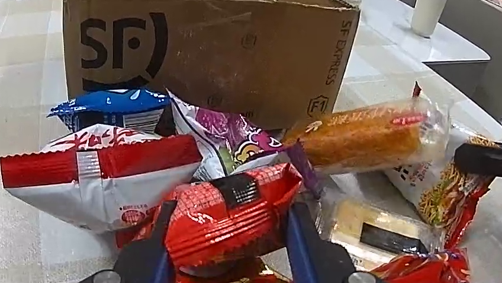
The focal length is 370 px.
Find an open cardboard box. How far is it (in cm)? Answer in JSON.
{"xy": [199, 54], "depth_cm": 29.6}
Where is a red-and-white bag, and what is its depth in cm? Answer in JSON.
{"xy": [92, 172], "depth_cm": 15.9}
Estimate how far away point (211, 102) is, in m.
0.331
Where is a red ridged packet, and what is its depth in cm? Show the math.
Pixel: (234, 214)
Endpoints: (225, 177), (243, 258)
Size in pixels = sqrt((243 - 225)**2 + (258 - 177)**2) = 83 px
True size ~ 2.9 cm
Distance = focal length * true size / size in pixels = 370 * 2.9 / 83 = 12.9 cm
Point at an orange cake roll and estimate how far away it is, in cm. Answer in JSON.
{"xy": [364, 140], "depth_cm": 23.3}
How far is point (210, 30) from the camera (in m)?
0.287
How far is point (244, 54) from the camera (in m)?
0.314
